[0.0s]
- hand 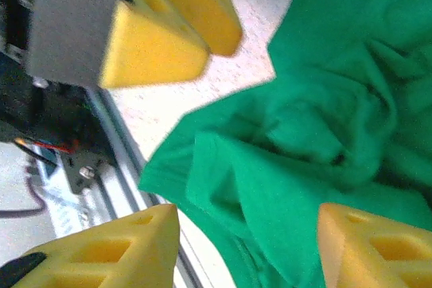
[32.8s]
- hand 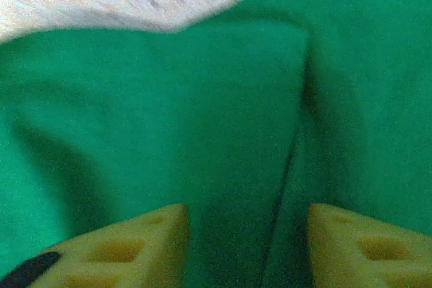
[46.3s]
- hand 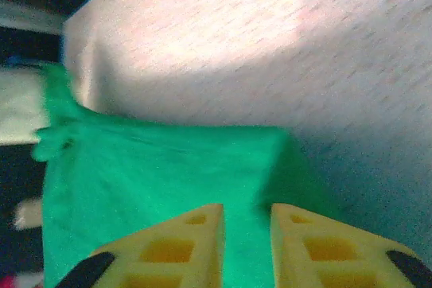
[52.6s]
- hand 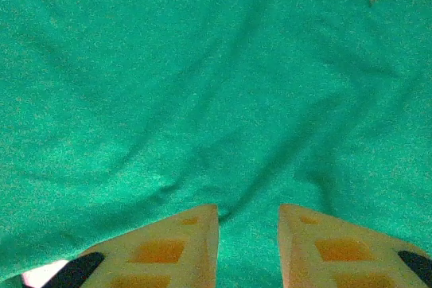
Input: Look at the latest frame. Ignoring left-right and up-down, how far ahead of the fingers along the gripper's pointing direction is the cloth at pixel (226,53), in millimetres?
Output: 156 mm
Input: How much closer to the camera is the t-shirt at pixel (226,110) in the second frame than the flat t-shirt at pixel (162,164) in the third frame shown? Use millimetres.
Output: 179 mm
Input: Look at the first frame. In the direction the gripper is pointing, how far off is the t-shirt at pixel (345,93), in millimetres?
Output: 142 mm
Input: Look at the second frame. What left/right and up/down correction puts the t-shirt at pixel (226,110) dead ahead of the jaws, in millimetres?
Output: 8 mm to the left, then 18 mm up
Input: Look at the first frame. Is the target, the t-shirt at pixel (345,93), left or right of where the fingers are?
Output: right
